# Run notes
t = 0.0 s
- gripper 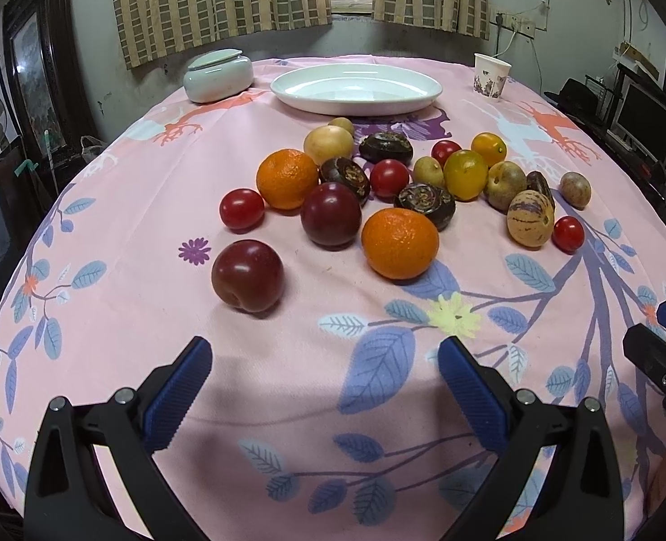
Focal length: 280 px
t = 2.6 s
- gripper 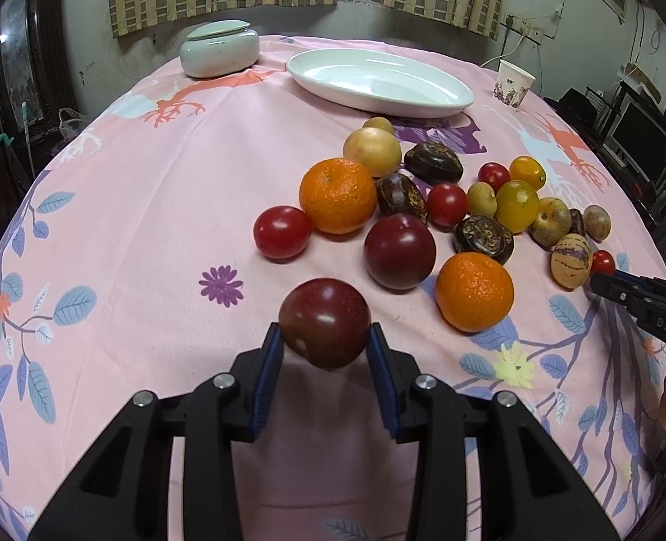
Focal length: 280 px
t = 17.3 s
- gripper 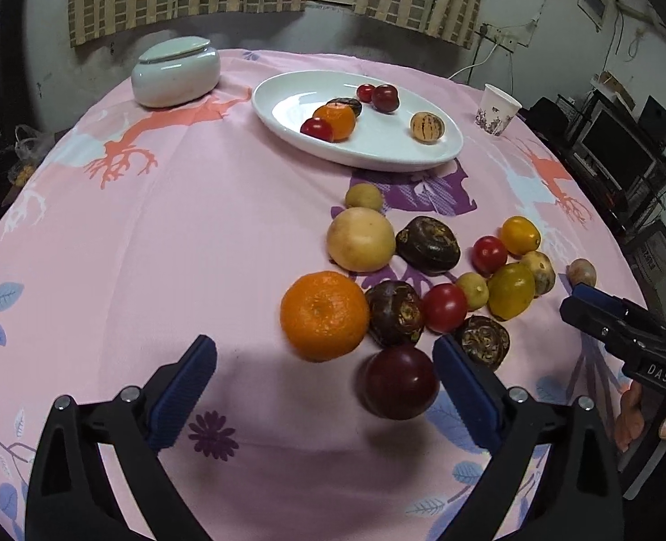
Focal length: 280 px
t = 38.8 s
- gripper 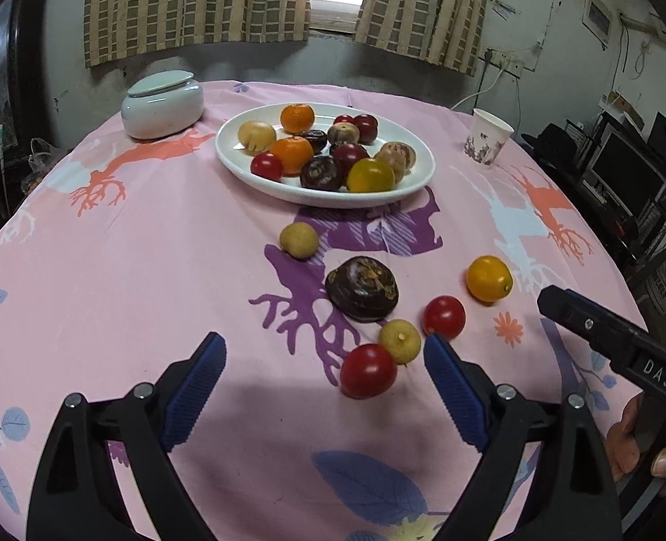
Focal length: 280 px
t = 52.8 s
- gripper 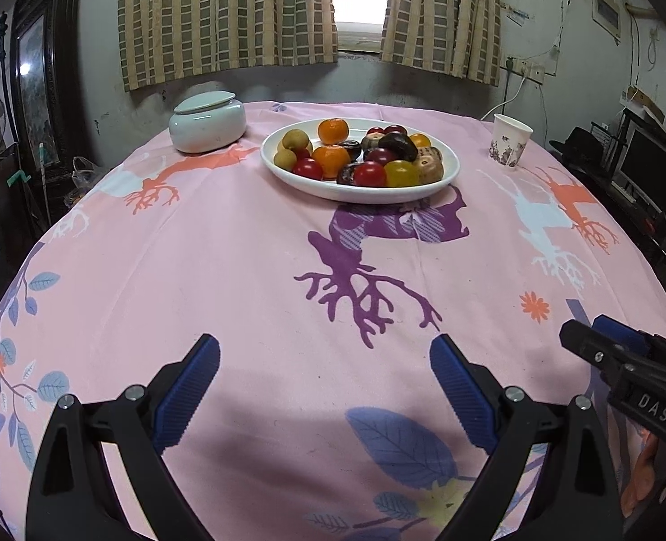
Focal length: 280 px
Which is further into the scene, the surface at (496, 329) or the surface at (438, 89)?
surface at (438, 89)
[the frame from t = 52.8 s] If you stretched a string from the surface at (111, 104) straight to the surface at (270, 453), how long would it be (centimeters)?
156.0
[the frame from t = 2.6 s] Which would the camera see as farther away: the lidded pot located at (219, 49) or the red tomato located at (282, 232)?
lidded pot
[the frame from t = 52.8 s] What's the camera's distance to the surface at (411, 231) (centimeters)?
25.1
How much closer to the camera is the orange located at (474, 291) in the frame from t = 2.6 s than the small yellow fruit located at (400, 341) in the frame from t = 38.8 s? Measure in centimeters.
3.4
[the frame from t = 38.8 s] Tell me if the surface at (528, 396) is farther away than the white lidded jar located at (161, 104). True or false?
False.
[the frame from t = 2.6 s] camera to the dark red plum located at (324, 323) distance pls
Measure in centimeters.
10.4
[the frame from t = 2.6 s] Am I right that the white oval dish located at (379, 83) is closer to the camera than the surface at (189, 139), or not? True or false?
False.
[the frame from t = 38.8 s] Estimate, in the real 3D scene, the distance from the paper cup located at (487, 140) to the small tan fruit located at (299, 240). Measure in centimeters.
34.0
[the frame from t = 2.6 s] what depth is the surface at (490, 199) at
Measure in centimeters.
17.8
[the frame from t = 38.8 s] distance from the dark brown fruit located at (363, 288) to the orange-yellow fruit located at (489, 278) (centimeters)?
10.6
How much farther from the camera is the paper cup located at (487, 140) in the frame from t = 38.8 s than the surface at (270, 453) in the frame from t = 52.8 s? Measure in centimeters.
21.5
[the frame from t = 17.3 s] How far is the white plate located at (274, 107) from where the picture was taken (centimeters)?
28.3
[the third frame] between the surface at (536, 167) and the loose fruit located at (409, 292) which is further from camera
surface at (536, 167)
